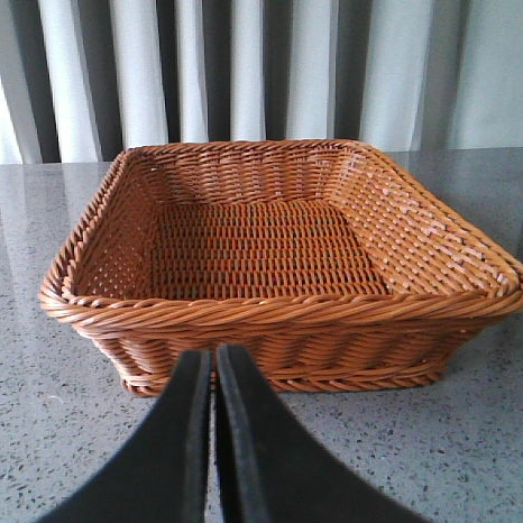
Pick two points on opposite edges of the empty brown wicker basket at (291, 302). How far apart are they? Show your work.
Physical size ~ 24.4 cm
Edge pixels: (49, 272), (518, 261)
Apparent size = sqrt((518 - 49)**2 + (272 - 261)**2) = 469 px
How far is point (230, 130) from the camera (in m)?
0.776
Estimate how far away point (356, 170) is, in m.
0.518
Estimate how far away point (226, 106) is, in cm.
76.2
